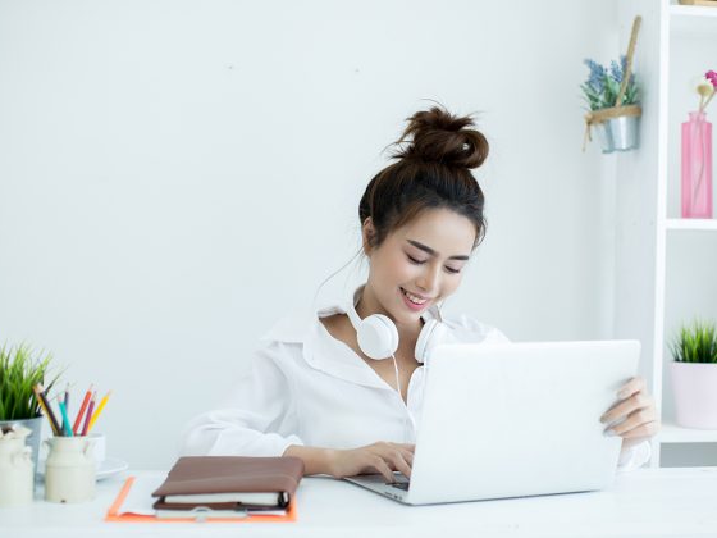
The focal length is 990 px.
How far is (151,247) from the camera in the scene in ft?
8.78

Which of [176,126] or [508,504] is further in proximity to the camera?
[176,126]

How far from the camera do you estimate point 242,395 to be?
1.95 m

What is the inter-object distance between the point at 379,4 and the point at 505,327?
976mm

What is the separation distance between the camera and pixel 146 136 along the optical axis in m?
2.66

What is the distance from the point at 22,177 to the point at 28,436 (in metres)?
1.37

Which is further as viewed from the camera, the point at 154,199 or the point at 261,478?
the point at 154,199

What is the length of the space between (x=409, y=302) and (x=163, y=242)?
972mm

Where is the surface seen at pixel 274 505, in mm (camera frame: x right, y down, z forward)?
(-110, 309, 1300)

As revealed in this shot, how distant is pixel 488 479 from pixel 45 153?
5.60 feet

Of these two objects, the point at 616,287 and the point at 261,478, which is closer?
the point at 261,478

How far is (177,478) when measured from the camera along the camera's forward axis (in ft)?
4.46

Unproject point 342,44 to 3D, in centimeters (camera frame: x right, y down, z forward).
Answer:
(-4, -62, 274)

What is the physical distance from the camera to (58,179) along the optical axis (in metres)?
2.63

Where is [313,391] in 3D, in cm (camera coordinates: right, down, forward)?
(-9, 24, 196)

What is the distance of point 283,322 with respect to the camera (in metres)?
2.03

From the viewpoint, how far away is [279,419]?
2.02 metres

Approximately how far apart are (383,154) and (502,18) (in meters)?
0.53

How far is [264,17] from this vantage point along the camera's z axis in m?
2.70

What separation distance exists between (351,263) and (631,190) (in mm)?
807

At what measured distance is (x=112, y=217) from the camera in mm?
2655
